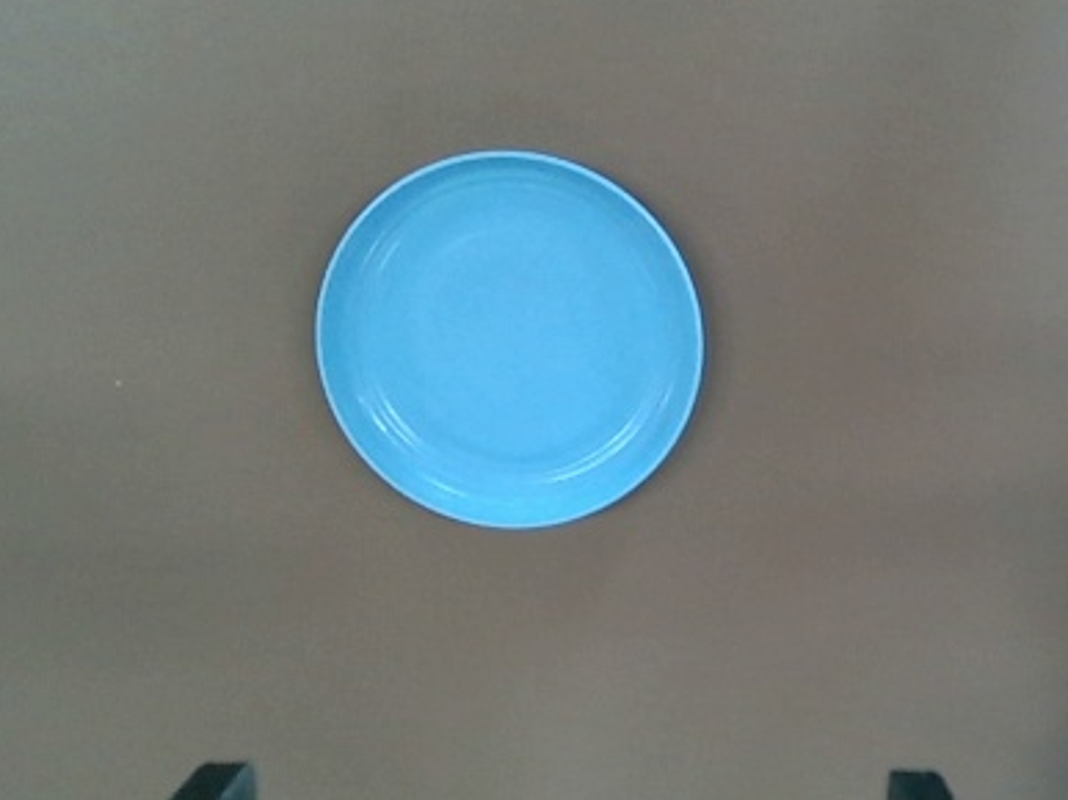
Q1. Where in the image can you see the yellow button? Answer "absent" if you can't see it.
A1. absent

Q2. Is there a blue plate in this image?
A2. yes

